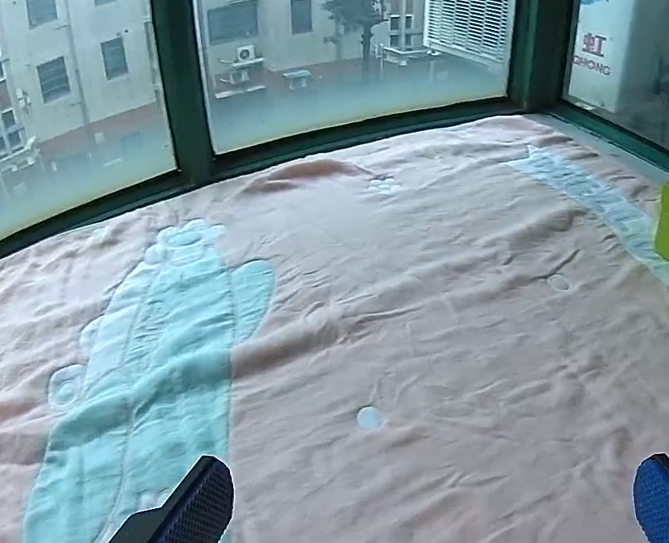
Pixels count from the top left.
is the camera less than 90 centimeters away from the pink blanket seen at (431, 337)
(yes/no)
yes

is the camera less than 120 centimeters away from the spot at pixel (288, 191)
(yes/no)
yes

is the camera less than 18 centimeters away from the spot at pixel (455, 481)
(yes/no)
no

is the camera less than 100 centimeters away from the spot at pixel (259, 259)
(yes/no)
yes

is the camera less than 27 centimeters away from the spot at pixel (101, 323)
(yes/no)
no

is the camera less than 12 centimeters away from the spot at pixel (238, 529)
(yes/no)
no

